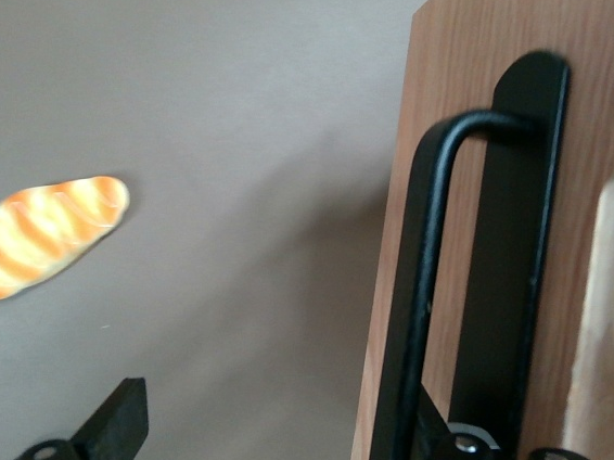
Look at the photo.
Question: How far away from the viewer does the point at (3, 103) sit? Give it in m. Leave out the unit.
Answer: 0.305

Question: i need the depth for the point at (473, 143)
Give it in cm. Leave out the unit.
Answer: 16.1

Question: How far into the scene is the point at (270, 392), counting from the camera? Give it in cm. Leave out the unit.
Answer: 36.6

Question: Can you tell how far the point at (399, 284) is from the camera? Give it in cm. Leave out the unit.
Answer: 12.0

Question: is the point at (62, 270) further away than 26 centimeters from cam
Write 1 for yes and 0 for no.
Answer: 1

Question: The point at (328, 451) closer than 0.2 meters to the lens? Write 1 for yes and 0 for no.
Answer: 0

